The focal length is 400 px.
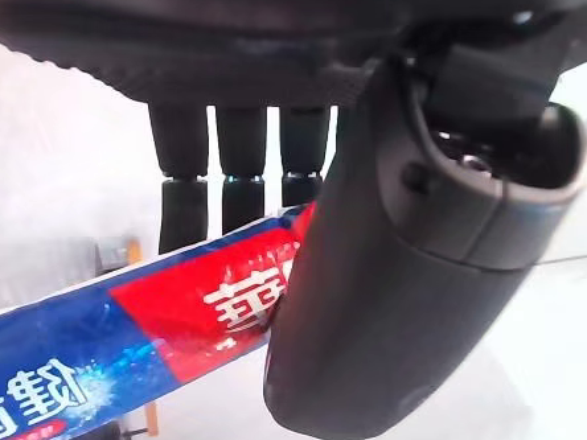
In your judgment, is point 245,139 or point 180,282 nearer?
point 180,282

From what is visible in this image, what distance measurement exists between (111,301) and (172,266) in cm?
1.6

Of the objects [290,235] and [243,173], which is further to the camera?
[243,173]

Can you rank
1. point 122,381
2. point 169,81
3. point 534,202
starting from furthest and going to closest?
point 122,381 > point 169,81 > point 534,202

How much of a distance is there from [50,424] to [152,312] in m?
0.031

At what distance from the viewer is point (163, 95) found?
0.257 feet

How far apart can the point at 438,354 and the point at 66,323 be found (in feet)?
0.254

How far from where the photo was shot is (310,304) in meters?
0.071

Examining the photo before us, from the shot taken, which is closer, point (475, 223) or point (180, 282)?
point (475, 223)

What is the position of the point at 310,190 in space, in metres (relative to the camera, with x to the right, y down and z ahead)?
(0.006, -0.010, 0.135)

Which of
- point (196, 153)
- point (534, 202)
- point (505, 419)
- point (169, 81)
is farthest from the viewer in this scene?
point (505, 419)

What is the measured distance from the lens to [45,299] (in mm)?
89

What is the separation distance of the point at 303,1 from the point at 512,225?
36 millimetres

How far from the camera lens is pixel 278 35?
0.050 meters

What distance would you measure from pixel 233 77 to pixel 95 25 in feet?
0.073

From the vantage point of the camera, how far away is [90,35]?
5.2 cm

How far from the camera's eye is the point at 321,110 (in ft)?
0.391

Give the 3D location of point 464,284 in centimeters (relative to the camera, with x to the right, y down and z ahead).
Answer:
(2.3, 0.9, 5.5)

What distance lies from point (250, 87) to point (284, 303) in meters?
0.043

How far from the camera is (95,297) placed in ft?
0.299

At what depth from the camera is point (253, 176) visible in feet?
0.471

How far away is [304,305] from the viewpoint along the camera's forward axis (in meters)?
0.073

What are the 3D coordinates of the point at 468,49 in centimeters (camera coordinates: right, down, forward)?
(2.1, -2.0, 4.8)
